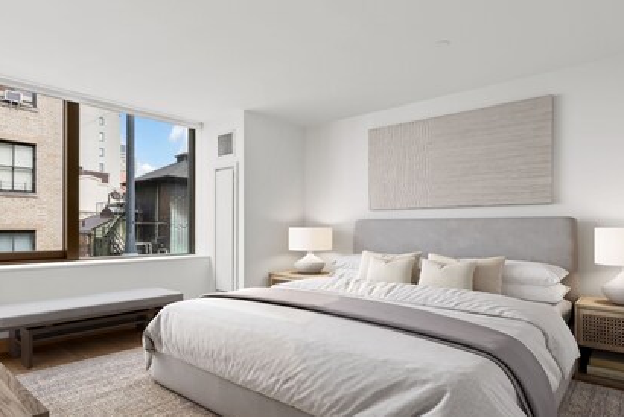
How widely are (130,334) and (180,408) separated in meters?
2.00

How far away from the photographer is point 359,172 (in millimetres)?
4751

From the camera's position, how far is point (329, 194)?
5.03m

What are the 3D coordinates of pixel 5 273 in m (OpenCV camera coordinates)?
(-2.68, 0.57, 3.49)

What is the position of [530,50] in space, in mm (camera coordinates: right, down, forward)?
(1659, -1186, 3106)

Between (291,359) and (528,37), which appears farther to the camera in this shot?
(528,37)

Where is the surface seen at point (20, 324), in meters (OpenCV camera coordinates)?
(-2.24, 0.90, 3.05)

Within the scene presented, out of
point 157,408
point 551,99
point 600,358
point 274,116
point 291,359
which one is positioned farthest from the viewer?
point 274,116

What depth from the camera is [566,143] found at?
134 inches

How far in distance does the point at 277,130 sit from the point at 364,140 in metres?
1.09

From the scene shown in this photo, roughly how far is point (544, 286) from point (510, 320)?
0.94 metres

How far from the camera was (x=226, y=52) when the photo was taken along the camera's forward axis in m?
3.18

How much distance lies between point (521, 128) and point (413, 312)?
7.42ft

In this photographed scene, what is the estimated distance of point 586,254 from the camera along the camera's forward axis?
10.6 ft

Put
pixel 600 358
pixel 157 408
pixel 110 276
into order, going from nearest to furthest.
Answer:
pixel 157 408
pixel 600 358
pixel 110 276

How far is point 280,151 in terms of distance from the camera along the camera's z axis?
5039 mm

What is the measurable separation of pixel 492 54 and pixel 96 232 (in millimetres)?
4270

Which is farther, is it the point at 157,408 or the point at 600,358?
the point at 600,358

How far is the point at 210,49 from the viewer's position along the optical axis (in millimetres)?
3126

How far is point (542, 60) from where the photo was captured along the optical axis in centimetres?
327

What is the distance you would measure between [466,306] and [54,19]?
126 inches

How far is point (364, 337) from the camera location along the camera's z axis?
1875 millimetres

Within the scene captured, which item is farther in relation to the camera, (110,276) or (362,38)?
(110,276)
